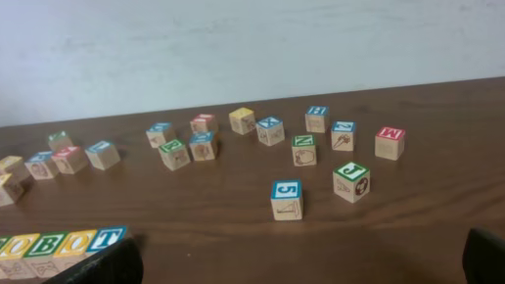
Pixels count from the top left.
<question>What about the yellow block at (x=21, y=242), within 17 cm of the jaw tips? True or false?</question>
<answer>false</answer>
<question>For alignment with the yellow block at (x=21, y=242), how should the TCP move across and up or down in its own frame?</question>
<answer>left: 27.2 cm, down: 14.3 cm</answer>
